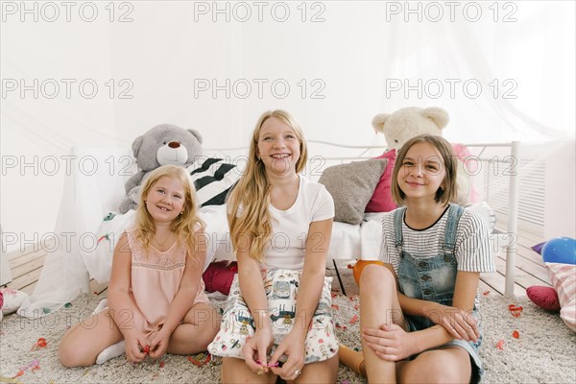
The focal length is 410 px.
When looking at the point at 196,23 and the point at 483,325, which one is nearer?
the point at 483,325

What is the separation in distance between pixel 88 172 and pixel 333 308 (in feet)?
3.68

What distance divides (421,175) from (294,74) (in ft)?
4.94

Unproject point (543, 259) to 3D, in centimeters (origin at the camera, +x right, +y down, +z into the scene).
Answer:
(123, 33, 196)

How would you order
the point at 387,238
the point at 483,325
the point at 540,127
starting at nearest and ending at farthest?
1. the point at 387,238
2. the point at 483,325
3. the point at 540,127

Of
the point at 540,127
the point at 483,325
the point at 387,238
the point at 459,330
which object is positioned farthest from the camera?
the point at 540,127

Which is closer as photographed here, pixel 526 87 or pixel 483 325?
pixel 483 325

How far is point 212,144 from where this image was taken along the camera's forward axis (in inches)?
94.3

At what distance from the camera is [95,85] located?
9.13ft

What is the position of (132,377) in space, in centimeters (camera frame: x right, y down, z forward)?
(-41, 49, 108)

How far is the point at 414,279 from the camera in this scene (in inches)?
42.1

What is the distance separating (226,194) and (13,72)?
146cm

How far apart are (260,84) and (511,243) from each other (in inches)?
59.8

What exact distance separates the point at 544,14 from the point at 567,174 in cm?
92

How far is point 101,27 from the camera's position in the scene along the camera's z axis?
261 centimetres

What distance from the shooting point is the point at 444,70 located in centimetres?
221

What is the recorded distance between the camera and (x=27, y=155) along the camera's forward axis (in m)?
2.54

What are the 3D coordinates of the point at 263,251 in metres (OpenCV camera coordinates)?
(-0.07, 0.17, 1.20)

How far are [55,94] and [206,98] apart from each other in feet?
3.21

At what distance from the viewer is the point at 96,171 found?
5.71 feet

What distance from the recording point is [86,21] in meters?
2.62

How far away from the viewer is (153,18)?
7.69 ft

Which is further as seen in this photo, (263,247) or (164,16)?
(164,16)
